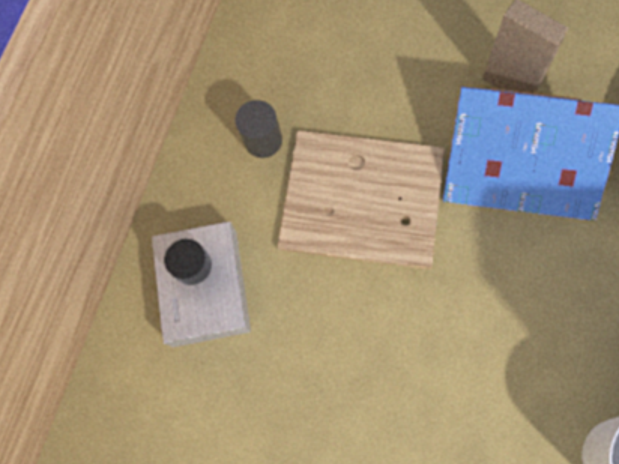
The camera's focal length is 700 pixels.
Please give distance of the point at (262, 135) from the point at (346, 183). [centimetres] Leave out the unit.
9.2

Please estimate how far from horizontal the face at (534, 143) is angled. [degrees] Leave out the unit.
42

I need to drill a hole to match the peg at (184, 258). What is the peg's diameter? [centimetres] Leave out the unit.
3.6

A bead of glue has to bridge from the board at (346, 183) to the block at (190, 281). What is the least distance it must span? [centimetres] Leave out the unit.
3.6

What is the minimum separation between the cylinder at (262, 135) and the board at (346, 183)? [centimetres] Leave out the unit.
1.4

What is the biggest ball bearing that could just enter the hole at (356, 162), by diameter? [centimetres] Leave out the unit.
1.6

